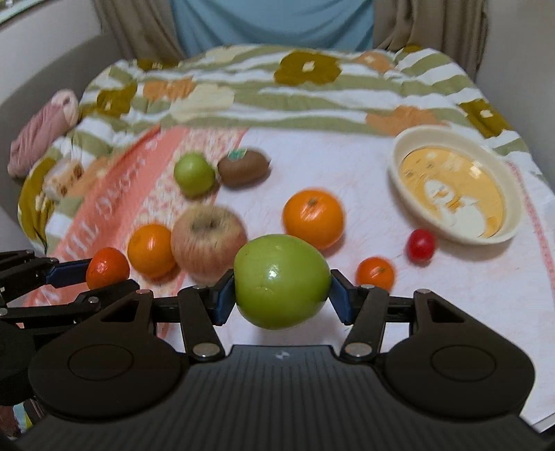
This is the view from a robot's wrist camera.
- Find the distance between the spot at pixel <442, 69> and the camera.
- About 0.791 metres.
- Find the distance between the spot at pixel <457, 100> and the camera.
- About 0.753 metres.
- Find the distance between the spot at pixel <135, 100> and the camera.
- About 0.846 metres.
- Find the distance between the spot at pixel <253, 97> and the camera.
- About 0.779 metres.
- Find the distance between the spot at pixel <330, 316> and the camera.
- About 0.211 metres.
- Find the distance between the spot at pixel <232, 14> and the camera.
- About 1.121 metres.
